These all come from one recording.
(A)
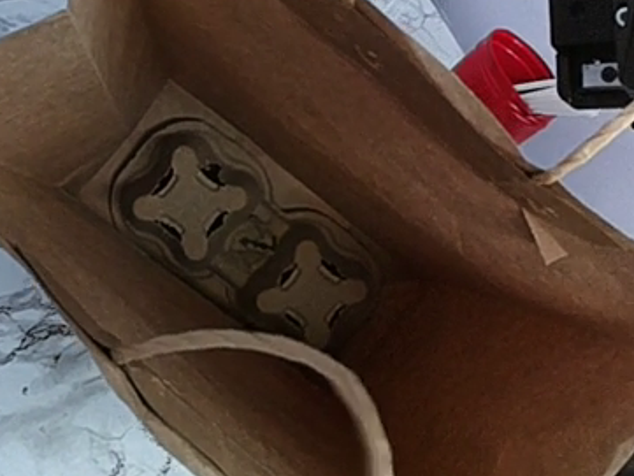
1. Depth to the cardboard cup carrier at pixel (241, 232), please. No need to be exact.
42 cm
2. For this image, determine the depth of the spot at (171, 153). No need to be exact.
40 cm
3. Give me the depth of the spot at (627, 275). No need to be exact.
17 cm
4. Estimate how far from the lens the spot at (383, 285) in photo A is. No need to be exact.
45 cm
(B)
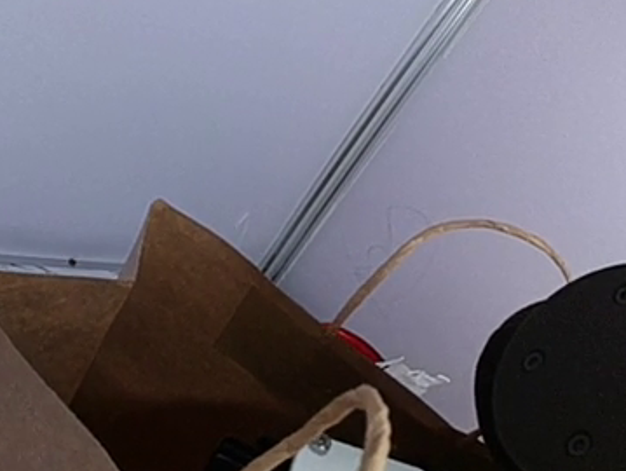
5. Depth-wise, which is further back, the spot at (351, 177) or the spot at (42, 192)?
the spot at (351, 177)
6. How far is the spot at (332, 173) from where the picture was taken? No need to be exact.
90 cm
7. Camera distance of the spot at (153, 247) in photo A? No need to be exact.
40 cm
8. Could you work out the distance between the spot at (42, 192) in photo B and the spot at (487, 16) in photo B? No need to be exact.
64 cm
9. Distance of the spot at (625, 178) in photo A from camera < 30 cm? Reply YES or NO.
NO
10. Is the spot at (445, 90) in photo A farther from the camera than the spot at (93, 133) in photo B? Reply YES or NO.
NO
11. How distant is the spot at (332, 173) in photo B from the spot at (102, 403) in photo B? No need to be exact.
72 cm
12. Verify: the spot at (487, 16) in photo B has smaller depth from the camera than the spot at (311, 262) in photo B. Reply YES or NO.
YES
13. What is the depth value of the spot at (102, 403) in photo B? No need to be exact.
21 cm
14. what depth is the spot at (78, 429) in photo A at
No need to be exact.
35 cm
